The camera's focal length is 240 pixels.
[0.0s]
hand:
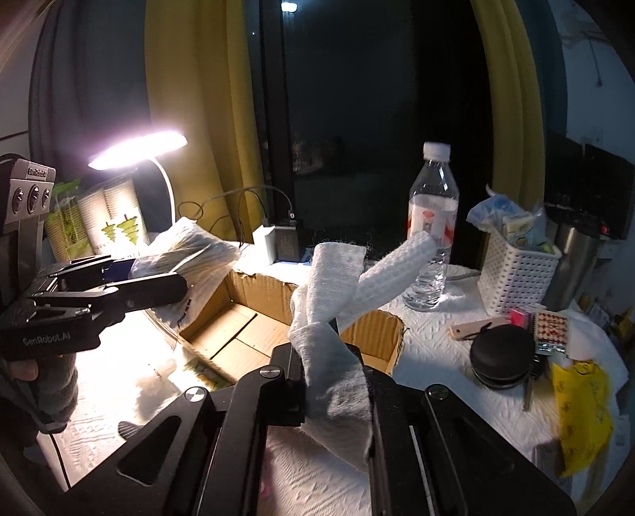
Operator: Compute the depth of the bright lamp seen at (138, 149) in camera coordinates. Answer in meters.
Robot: roughly 0.25 meters
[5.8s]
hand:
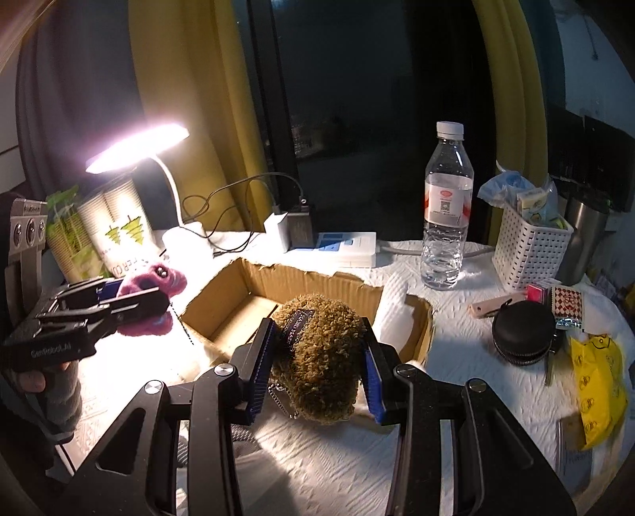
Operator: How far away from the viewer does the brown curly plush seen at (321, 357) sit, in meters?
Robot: roughly 0.09 meters
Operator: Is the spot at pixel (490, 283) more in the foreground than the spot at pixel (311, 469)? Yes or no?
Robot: no
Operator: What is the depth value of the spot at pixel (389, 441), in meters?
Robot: roughly 0.17 meters
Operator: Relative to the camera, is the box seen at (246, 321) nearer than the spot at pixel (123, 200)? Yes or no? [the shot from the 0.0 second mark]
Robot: yes
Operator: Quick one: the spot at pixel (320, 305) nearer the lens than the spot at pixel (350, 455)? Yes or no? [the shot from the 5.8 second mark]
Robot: yes
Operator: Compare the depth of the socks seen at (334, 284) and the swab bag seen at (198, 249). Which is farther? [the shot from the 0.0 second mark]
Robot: the swab bag
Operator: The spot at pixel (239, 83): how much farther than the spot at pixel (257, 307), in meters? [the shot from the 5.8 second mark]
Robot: roughly 0.09 meters
